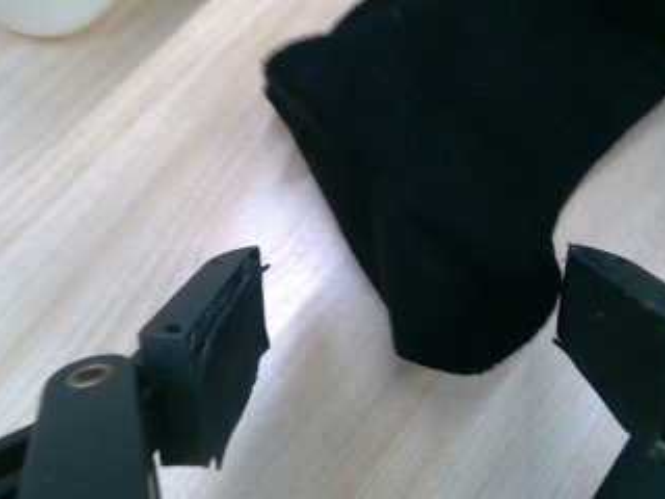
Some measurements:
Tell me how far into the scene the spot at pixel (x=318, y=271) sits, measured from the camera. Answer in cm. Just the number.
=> 14.1
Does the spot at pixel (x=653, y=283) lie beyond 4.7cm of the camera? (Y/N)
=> Y.
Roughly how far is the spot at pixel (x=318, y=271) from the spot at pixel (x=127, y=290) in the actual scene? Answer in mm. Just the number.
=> 59
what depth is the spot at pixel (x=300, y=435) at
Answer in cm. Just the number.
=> 13.1
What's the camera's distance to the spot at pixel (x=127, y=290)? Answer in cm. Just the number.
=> 14.4
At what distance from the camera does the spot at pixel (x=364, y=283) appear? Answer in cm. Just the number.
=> 13.9
